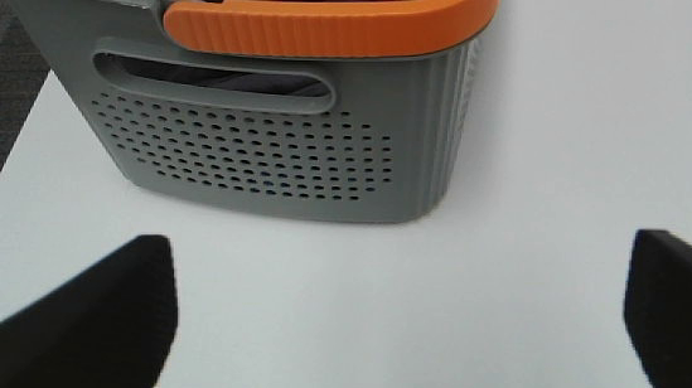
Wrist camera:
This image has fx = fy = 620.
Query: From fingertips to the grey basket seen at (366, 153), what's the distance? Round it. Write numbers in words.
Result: Twenty-two centimetres
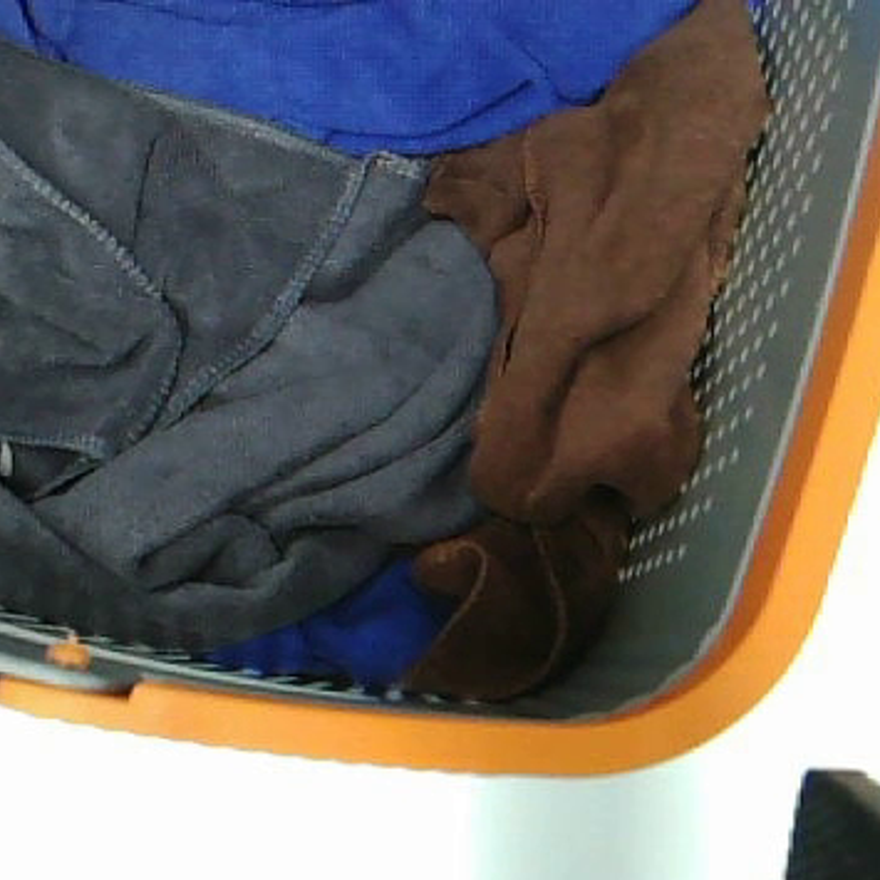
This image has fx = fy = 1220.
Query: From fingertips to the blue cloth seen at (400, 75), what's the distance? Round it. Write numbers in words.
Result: Thirty-three centimetres
